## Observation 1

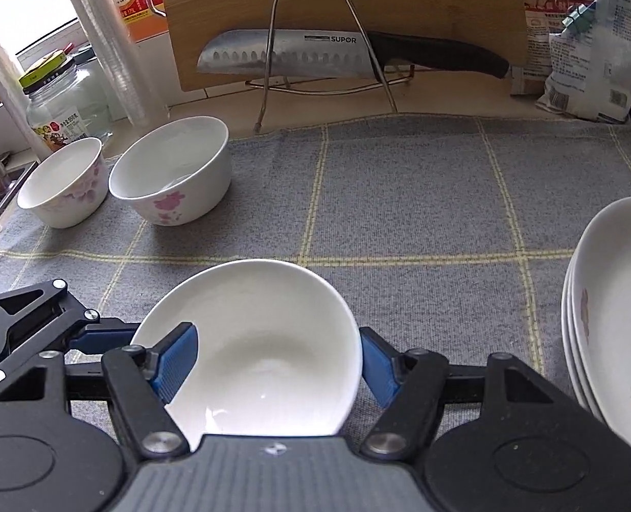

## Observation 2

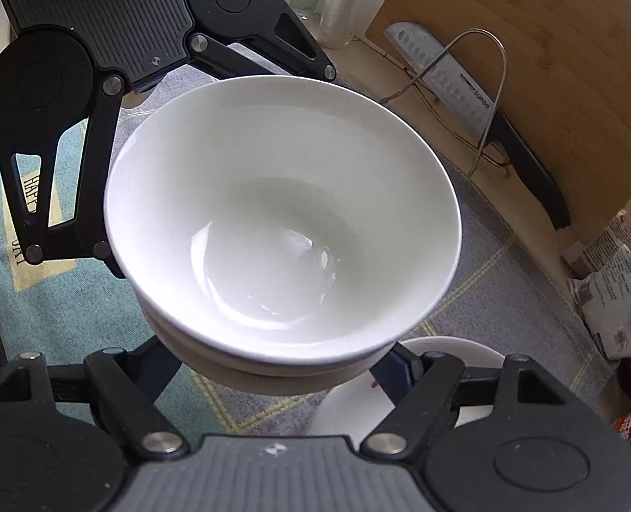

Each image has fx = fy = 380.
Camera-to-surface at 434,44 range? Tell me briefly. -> 0.35 m.
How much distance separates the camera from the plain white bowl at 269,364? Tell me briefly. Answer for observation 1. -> 0.17 m or so.
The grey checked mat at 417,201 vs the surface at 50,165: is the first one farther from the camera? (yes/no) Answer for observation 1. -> no
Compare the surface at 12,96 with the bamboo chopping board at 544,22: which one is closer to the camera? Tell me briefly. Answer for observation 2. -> The surface at 12,96 is closest.
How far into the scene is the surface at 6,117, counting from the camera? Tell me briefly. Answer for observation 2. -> About 0.09 m.
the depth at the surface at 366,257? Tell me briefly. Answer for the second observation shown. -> Roughly 0.14 m from the viewpoint.
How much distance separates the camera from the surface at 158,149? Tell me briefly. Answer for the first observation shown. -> Looks like 0.32 m.
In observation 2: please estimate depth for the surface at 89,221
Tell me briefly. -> 0.12 m.
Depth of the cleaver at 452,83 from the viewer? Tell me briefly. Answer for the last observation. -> 0.36 m, roughly.
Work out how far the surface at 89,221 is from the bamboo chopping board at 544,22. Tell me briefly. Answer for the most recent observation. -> Close to 0.41 m.
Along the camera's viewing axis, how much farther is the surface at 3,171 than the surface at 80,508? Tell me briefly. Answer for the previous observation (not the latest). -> 0.41 m.
